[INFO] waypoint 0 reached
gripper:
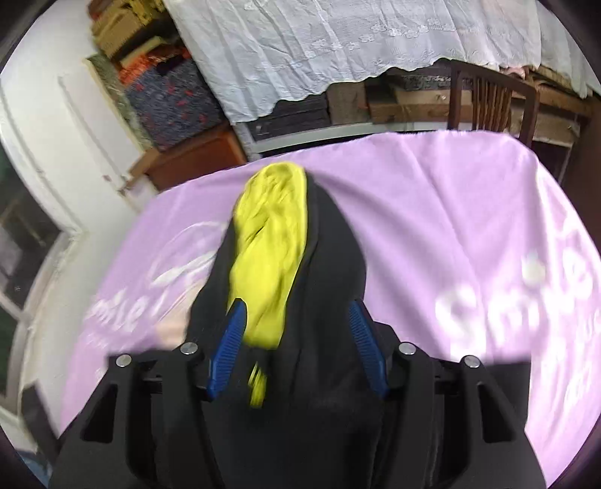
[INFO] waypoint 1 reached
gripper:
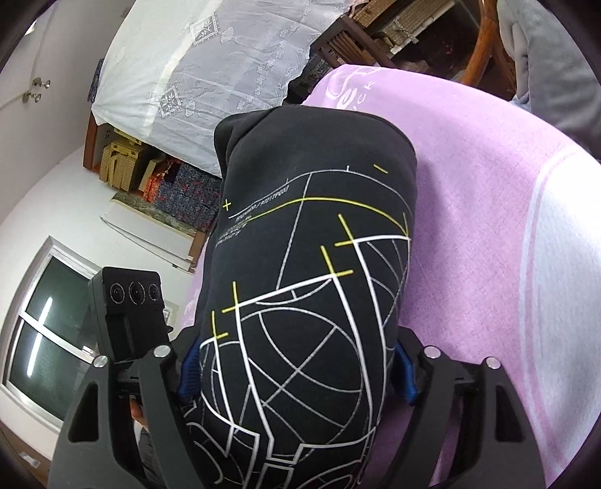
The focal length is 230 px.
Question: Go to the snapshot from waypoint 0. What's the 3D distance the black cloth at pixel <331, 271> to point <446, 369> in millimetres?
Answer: 148 mm.

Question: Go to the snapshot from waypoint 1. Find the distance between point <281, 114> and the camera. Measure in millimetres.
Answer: 112 mm.

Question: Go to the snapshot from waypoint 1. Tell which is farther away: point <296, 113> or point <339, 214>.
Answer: Point <296, 113>.

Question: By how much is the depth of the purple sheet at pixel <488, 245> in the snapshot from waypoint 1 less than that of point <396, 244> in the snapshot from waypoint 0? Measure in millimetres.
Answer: 144 mm.

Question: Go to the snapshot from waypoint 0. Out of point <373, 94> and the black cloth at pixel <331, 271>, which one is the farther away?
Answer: Point <373, 94>.

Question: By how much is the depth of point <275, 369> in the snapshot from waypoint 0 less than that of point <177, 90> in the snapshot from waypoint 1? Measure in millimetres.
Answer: 711 mm.

